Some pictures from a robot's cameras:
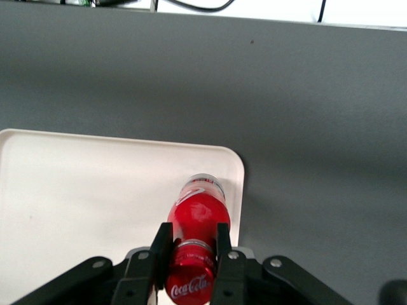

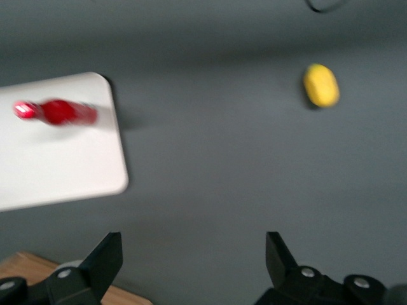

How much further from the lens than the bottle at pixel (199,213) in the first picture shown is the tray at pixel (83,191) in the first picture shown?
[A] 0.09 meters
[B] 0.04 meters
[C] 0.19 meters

C

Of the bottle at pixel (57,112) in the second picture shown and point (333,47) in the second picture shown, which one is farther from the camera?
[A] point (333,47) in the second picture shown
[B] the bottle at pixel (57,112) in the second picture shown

A

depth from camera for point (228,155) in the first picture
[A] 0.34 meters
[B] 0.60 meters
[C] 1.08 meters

A

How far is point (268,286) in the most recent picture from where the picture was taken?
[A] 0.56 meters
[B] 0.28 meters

A

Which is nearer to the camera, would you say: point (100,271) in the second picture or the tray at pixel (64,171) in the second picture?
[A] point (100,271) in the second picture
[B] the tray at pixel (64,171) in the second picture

A

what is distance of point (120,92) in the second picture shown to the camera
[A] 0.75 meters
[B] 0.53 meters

B

